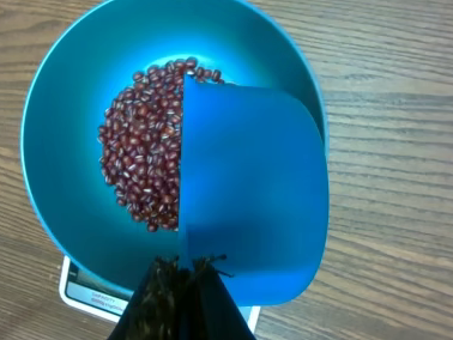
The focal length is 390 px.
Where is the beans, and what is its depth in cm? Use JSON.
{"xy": [142, 153], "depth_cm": 25.5}
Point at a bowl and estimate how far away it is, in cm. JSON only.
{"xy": [71, 116], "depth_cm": 25.3}
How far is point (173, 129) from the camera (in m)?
0.255
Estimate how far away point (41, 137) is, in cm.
23.1
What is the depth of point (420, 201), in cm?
27.6
